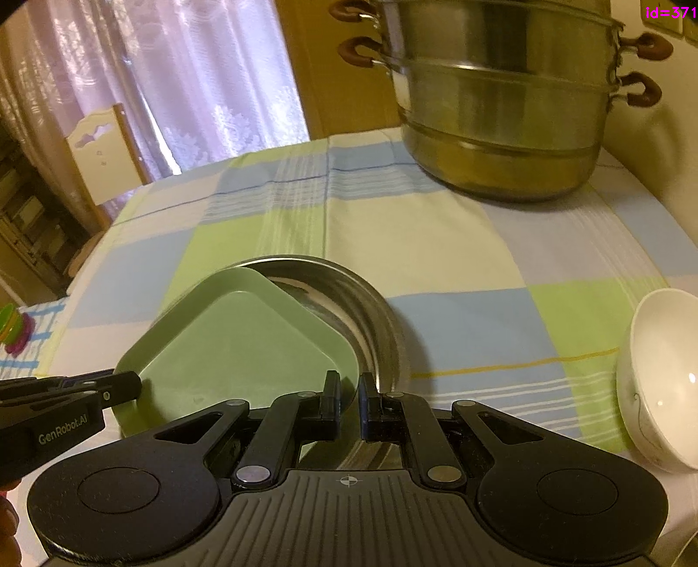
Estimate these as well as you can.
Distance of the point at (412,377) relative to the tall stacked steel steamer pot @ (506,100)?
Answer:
25cm
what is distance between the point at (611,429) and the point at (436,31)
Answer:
34cm
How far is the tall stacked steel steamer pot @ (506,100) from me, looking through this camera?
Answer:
22cm
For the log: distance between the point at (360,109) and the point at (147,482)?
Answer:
54cm
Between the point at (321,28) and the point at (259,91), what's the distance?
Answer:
100cm
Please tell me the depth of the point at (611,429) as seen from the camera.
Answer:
15cm
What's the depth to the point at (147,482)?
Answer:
5cm
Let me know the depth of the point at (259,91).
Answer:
115cm
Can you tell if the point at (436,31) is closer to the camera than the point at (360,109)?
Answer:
Yes
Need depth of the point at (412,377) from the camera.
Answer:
21cm
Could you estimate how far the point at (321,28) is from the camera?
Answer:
35cm
